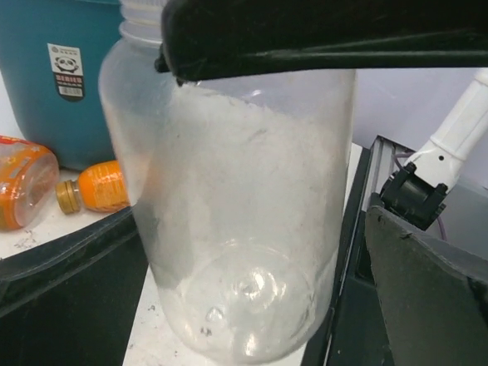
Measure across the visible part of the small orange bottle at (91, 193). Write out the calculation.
Real span ≈ 5.4 cm
Edge pixels: (86, 169), (95, 211)
Apparent span = √((95 − 86)² + (211 − 169)²) = 43 px
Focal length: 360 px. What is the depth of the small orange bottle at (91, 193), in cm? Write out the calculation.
Depth = focal length × real span / apparent span = 360 × 5.4 / 43 = 45.2 cm
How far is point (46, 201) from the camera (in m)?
0.471
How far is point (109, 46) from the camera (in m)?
0.380
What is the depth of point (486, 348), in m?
0.064
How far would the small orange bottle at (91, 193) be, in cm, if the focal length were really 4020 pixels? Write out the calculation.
Depth = focal length × real span / apparent span = 4020 × 5.4 / 43 = 504.8 cm
